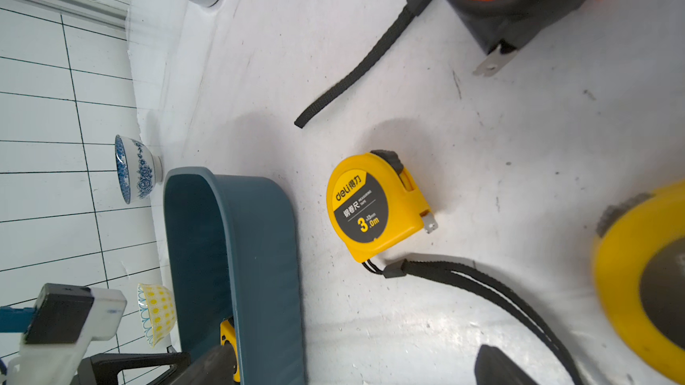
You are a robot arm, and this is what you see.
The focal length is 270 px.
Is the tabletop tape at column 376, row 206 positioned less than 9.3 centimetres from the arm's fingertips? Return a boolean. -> true
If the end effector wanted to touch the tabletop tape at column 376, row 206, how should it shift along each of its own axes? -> right: 1.1 centimetres, up: 2.5 centimetres, forward: 6.6 centimetres
